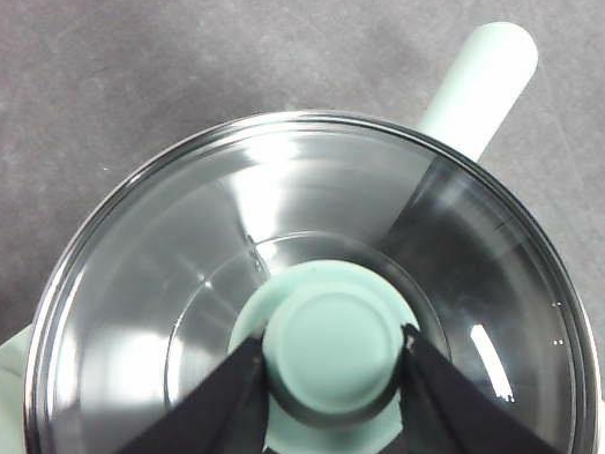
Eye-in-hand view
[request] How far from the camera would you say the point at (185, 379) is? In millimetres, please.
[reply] ~183 millimetres.
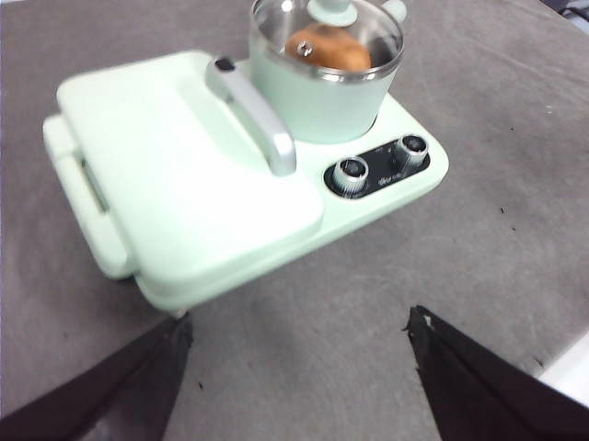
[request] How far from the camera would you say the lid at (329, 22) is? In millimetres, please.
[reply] ~417 millimetres.
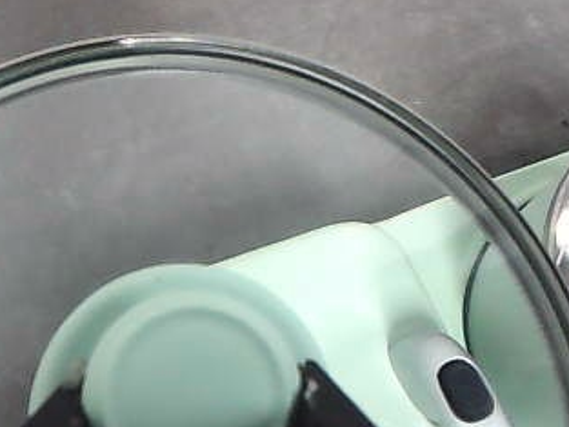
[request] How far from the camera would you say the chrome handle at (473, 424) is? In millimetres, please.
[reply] ~319 millimetres.
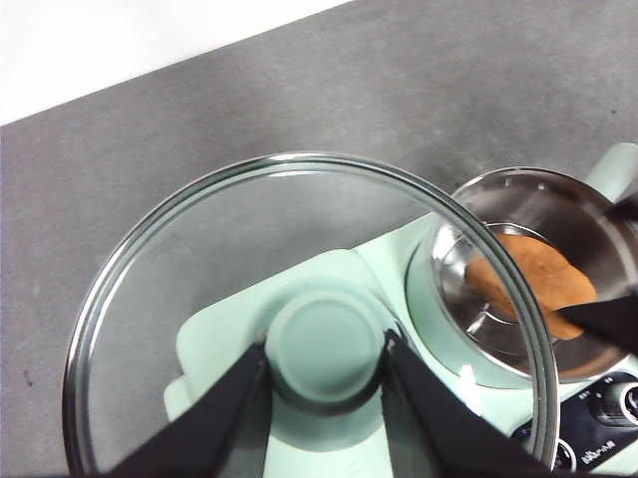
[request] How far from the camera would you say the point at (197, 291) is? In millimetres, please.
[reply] ~446 millimetres.
